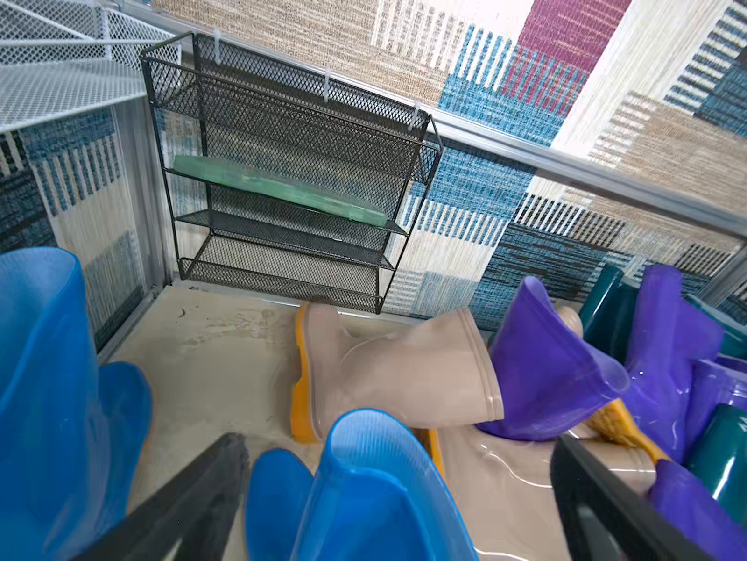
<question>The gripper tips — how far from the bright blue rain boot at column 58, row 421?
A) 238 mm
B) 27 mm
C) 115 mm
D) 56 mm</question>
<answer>A)</answer>
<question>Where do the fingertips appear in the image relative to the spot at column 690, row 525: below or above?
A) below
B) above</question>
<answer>B)</answer>
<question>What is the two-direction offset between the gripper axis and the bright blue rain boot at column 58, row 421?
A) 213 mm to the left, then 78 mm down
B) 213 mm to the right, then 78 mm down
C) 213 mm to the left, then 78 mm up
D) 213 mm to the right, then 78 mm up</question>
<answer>A)</answer>
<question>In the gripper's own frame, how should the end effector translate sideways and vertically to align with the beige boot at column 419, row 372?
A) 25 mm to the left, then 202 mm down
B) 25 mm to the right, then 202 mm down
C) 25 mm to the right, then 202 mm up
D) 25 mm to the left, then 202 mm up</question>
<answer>B)</answer>
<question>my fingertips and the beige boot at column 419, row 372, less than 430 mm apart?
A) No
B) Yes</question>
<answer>B)</answer>
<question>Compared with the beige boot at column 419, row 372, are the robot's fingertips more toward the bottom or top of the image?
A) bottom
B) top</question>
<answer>A)</answer>
